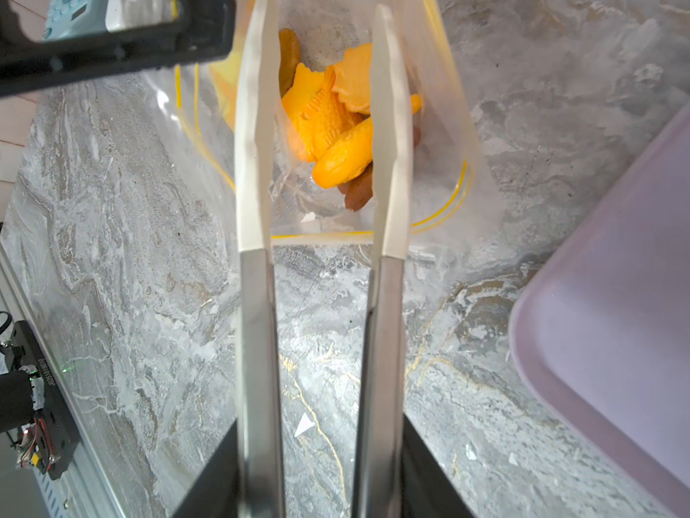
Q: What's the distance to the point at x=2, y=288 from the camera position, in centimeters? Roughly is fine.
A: 48 centimeters.
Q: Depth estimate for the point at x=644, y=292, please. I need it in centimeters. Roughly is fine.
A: 15 centimeters.
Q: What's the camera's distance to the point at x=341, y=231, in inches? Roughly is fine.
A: 8 inches.
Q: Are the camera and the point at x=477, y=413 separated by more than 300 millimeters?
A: No.
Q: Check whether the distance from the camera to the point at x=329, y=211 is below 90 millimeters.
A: No.
